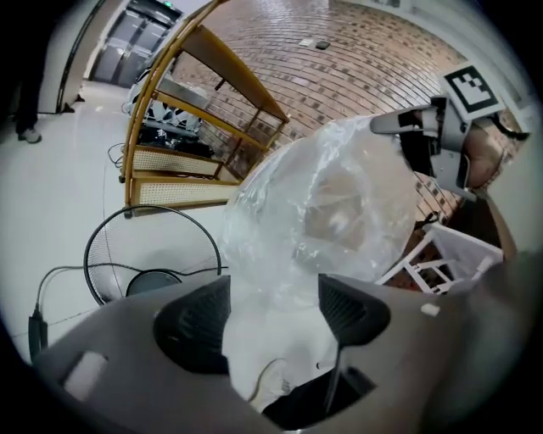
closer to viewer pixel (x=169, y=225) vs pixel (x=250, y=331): Pixel (x=250, y=331).
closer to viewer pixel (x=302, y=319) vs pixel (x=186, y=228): Pixel (x=302, y=319).
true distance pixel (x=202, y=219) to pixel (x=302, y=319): 25.9 inches.
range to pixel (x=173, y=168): 24.4 inches.
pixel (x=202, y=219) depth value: 24.6 inches.
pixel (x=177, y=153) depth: 22.7 inches.
